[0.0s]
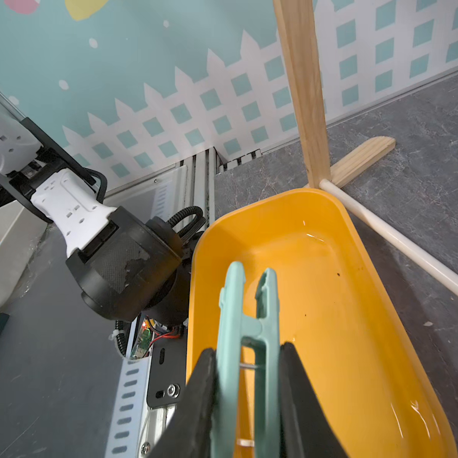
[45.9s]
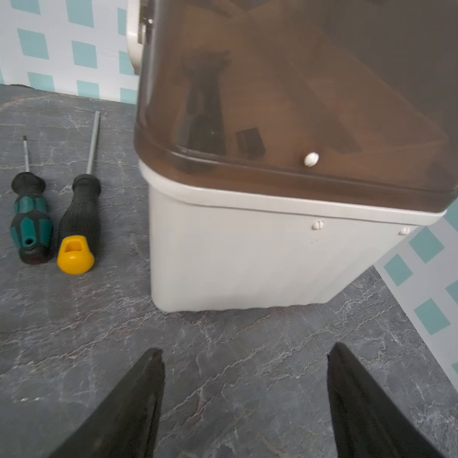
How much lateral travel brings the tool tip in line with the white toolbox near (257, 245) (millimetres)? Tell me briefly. It comes to 8 mm right.
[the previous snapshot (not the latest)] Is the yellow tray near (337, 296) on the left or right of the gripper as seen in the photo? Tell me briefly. Right, that's it.
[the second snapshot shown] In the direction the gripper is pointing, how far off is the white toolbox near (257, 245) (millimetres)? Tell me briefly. About 66 mm.
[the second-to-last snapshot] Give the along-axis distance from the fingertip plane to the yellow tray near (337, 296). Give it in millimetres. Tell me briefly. That'd be 139 mm.
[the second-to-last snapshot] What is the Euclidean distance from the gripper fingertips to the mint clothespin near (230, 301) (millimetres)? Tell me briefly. I'd put it at 25 mm.
